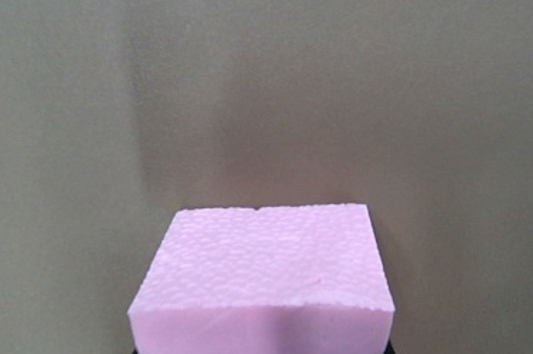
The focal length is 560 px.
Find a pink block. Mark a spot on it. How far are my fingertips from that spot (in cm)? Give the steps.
Where the fingertips would meet: pixel (268, 337), depth ≈ 16.4 cm
Pink block: pixel (262, 311), depth ≈ 12.1 cm
Forward = object depth − fingertip depth = 12.1 − 16.4 = -4.3 cm
Right of the fingertips ≈ 0.1 cm
Down from the fingertips ≈ -2.1 cm
Distance = √(forward² + right² + down²) = √((-4.3)² + 0.1² + (-2.1)²) = 4.8 cm
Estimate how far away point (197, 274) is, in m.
0.14
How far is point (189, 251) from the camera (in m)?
0.15
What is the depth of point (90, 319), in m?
0.19
